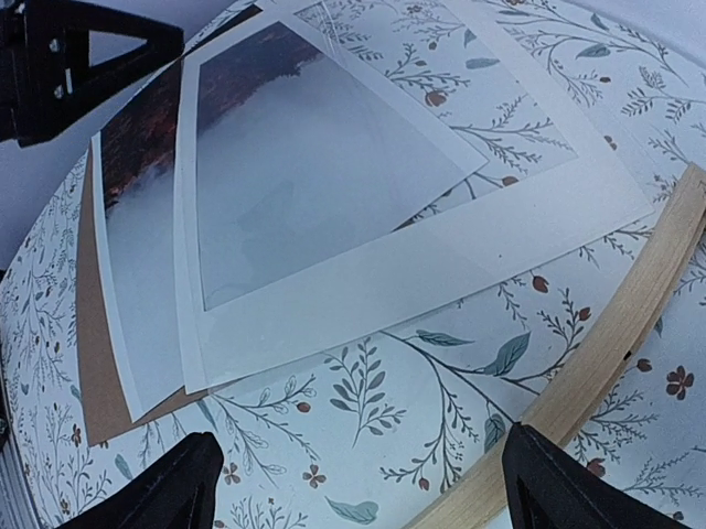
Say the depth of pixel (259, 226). 245 millimetres
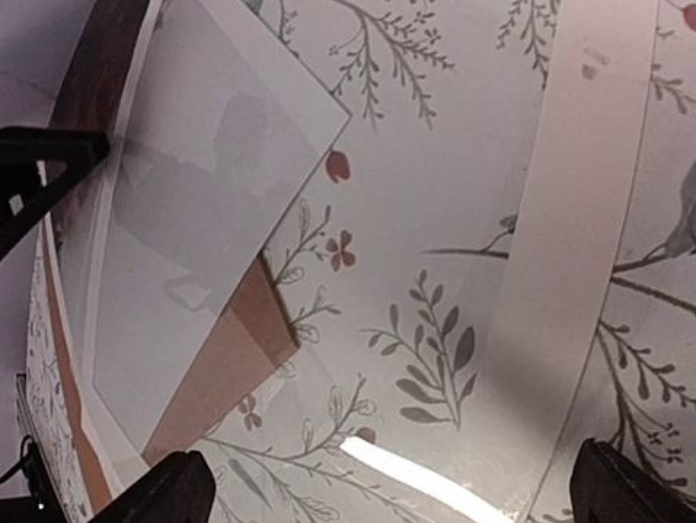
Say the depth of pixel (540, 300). 106 millimetres
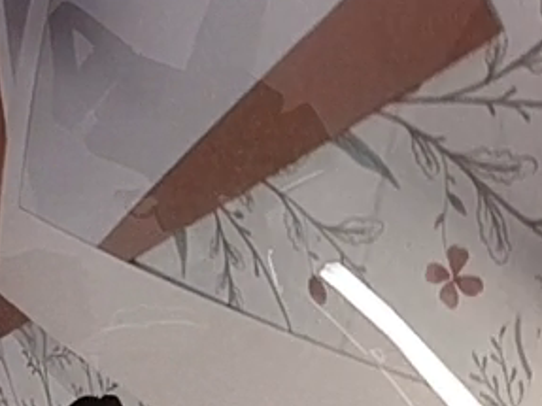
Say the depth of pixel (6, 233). 322 millimetres
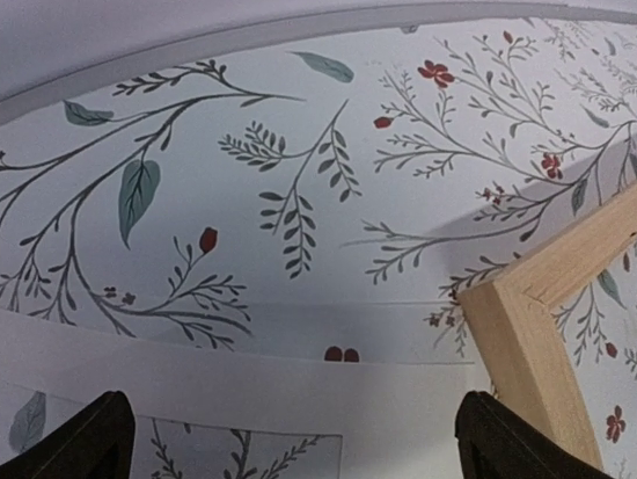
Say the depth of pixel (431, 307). 138 millimetres
